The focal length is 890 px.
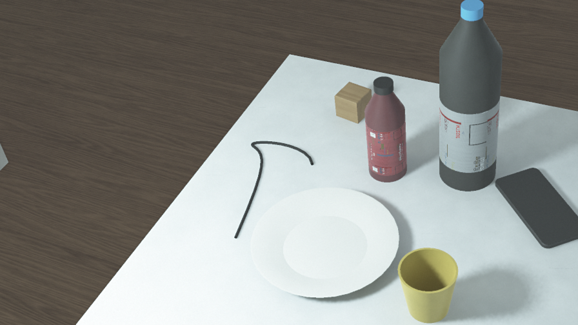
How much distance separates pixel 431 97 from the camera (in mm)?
1558

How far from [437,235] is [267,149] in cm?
34.4

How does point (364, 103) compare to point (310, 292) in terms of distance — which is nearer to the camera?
point (310, 292)

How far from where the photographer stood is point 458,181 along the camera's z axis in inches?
53.86

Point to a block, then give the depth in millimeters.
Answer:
[352, 102], 1500 millimeters

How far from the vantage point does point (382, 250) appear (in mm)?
1289

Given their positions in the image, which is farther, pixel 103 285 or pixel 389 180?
pixel 103 285

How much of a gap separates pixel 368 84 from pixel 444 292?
55.5cm

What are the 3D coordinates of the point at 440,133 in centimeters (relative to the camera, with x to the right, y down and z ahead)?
(23.0, -4.4, 134.1)

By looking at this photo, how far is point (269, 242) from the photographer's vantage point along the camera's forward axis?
1.329m

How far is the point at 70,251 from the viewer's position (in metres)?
2.581

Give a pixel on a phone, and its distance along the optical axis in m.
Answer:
(539,207), 1.323 m

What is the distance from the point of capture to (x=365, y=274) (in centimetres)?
125.9

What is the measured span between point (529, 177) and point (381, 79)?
28.1 cm

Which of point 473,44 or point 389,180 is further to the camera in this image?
point 389,180

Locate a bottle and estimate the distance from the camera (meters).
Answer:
[386,133], 1.342 meters

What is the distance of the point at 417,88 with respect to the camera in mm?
1581

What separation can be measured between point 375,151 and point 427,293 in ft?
0.996

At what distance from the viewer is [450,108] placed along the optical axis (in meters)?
1.282

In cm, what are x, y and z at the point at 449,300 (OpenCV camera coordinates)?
(21.3, 18.3, 117.6)
